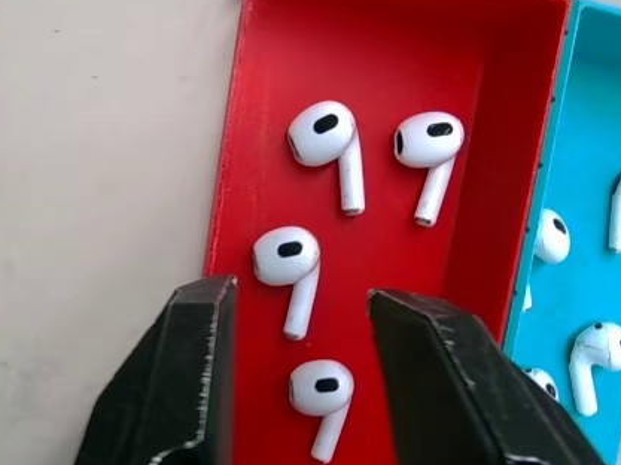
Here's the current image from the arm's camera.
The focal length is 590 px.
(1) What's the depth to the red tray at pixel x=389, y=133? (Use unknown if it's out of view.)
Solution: 165 millimeters
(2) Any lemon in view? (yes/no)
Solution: no
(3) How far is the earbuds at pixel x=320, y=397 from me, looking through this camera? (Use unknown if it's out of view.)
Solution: 156 millimeters
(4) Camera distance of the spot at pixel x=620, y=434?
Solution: 196 millimeters
